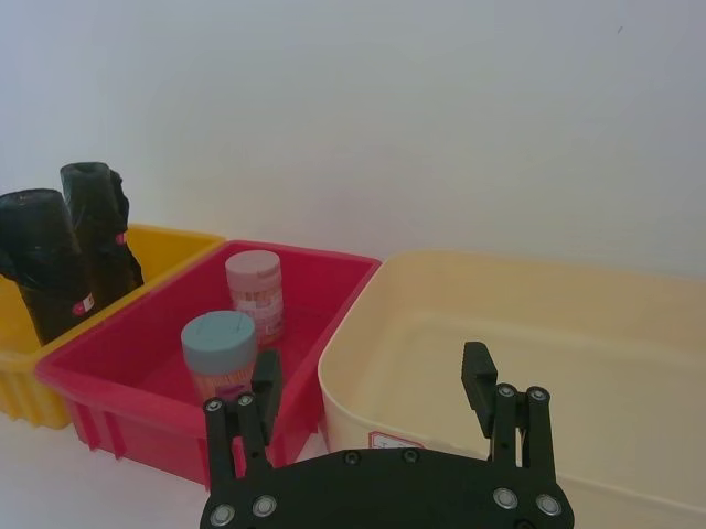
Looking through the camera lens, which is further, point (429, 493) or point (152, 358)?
point (152, 358)

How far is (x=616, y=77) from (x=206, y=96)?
16.99 inches

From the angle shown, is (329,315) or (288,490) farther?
(329,315)

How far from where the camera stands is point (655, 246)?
427mm

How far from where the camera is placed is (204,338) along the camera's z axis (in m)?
0.289

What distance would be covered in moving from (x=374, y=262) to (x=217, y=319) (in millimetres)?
173

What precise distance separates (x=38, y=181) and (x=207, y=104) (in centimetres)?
37.1

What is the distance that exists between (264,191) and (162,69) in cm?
18.8

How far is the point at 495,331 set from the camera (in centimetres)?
44.6

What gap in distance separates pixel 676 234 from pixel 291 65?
42.5 cm

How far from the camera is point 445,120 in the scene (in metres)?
0.438

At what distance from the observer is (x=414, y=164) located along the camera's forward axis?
18.44 inches

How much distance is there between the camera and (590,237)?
0.443 meters

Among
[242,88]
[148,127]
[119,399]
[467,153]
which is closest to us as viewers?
[119,399]

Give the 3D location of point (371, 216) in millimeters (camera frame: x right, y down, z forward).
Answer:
(19, -57, 513)

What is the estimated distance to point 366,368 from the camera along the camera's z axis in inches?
14.85

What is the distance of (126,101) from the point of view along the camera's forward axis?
1.833ft

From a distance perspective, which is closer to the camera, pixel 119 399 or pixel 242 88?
pixel 119 399

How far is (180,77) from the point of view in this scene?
51.8 centimetres

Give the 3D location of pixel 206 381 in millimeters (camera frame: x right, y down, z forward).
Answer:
(-99, 79, 289)

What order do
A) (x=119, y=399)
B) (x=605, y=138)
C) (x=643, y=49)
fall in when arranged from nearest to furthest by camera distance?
(x=119, y=399), (x=643, y=49), (x=605, y=138)

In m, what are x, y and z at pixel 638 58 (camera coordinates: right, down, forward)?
(0.239, -0.174, 0.362)

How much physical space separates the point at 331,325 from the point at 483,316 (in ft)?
0.660
